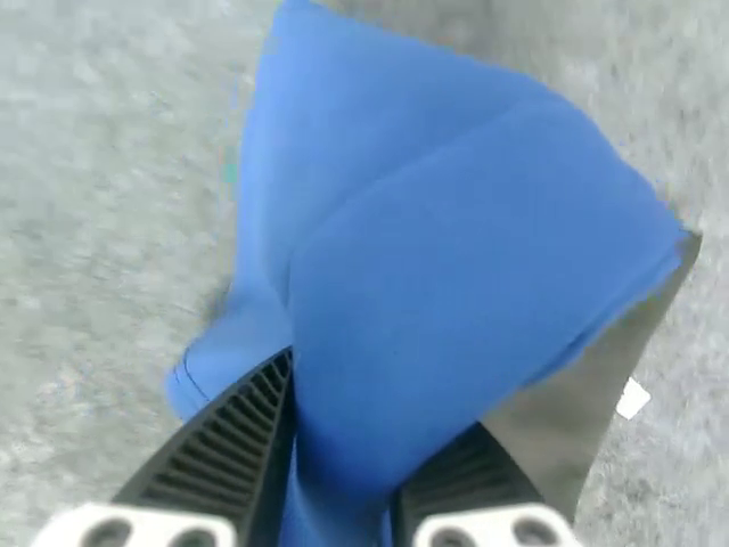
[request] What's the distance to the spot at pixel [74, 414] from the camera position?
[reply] 23.9 cm.
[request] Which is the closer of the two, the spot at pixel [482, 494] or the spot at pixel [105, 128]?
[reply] The spot at pixel [482, 494].
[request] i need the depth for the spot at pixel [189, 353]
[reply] 23.4 cm.
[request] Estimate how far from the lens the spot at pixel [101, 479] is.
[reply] 24.2 cm.
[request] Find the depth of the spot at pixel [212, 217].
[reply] 24.1 cm.
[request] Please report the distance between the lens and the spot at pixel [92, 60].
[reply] 23.6 cm.
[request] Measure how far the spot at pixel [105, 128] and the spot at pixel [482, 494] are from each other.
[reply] 23.3 cm.
